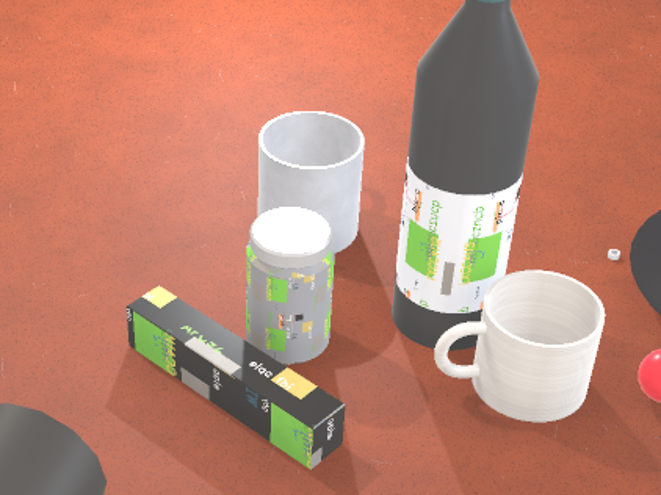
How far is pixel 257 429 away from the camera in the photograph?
0.967 meters

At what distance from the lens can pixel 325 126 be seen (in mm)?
1163

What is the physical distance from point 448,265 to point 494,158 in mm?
101

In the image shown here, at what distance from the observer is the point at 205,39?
1448 mm

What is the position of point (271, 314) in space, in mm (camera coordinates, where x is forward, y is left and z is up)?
(996, 46, -52)

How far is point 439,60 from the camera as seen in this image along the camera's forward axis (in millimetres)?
924

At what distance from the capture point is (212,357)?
0.970 meters

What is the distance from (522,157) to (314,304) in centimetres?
19.2

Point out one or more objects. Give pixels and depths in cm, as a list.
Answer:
- mug (523, 365): 96.3 cm
- box (237, 376): 95.5 cm
- jar (288, 284): 97.4 cm

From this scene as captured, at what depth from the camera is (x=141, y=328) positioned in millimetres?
1014

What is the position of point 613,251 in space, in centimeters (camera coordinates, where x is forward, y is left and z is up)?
(116.5, -25.1, -0.4)

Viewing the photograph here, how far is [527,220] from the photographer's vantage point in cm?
120.3

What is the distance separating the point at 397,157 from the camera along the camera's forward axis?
127.7cm
